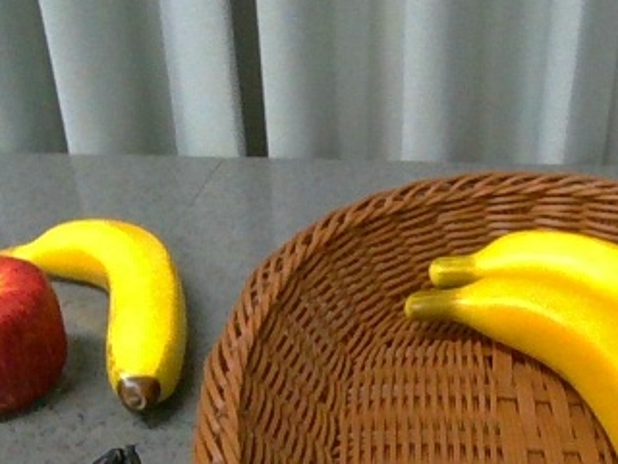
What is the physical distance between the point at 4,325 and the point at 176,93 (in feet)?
1.19

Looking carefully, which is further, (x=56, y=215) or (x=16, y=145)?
(x=16, y=145)

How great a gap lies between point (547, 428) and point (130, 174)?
0.42 metres

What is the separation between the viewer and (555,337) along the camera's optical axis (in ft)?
1.09

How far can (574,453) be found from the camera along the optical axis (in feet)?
1.00

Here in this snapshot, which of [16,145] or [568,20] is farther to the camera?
[16,145]

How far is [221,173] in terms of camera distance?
25.05 inches

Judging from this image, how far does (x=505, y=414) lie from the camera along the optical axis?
0.33m

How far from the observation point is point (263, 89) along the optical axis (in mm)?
649

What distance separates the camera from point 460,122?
0.66 metres

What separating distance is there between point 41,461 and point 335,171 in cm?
35.9

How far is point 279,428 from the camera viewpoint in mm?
295

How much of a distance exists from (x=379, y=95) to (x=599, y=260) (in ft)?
1.07

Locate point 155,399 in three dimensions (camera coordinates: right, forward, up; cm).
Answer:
(-6.8, 34.6, -7.5)

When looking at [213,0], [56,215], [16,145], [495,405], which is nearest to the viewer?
[495,405]

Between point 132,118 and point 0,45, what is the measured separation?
11.8cm

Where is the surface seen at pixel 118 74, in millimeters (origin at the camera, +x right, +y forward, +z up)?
(-159, 675, 132)

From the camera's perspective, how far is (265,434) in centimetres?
28.3

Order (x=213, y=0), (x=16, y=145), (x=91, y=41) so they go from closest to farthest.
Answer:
(x=213, y=0)
(x=91, y=41)
(x=16, y=145)

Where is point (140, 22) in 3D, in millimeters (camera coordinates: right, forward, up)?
(-140, 668, 174)

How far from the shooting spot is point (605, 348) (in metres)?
0.31

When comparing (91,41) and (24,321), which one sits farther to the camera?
(91,41)

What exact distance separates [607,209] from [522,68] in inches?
10.58
